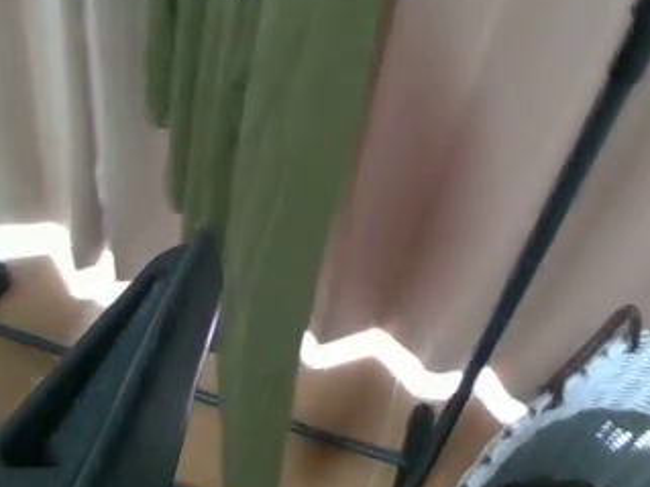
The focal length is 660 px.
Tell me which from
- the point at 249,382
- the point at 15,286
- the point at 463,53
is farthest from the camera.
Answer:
the point at 15,286

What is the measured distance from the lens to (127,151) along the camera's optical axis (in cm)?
99.8

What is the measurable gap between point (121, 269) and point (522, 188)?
66.6cm

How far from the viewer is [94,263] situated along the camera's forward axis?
1130 mm

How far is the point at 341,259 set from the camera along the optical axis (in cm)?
106.5

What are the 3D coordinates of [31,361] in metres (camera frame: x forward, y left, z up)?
(1.008, 0.418, -0.173)

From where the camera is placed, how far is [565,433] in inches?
30.06

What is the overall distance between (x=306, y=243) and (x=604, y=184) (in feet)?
2.149

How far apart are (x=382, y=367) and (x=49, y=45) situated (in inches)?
25.39

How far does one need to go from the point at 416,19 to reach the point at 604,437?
55.5 cm

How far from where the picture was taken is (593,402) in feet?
2.366

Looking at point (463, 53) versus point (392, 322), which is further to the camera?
point (392, 322)

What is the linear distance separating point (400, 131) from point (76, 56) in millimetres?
426

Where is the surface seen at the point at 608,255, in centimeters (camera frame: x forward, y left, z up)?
(77.8, -35.0, -1.4)

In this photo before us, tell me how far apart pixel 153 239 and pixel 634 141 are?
0.755 metres

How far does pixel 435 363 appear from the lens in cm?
110.9

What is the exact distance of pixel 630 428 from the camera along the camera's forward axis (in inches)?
30.18

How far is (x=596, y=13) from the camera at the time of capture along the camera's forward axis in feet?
2.397

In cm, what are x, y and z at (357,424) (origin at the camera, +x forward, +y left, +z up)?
(98.3, -5.1, -27.2)

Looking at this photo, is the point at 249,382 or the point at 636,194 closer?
the point at 249,382

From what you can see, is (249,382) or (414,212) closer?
(249,382)

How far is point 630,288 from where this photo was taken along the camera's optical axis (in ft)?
2.603

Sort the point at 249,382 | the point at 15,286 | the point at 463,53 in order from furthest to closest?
the point at 15,286, the point at 463,53, the point at 249,382
